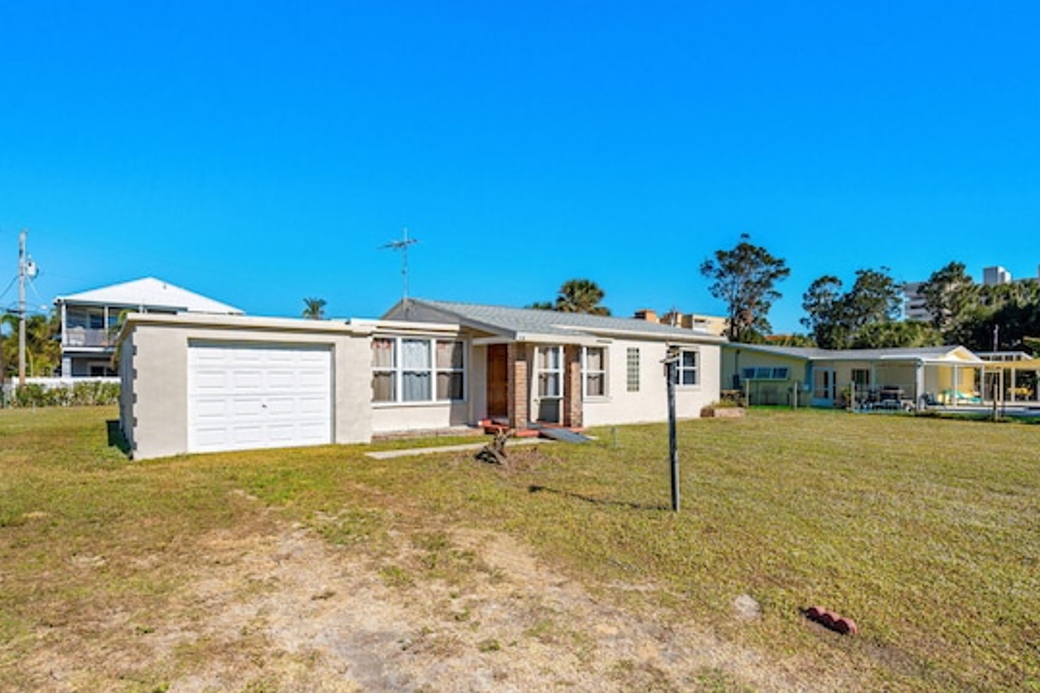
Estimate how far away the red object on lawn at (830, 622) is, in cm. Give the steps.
Edges: (804, 609), (857, 631)
Actual size: about 36.9 cm
Size in pixels = sqrt((857 - 804)^2 + (631 - 609)^2) = 57 px
Focal length: about 620 px
Depth = focal length * actual size / size in pixels = 620 * 36.9 / 57 = 401.4 cm
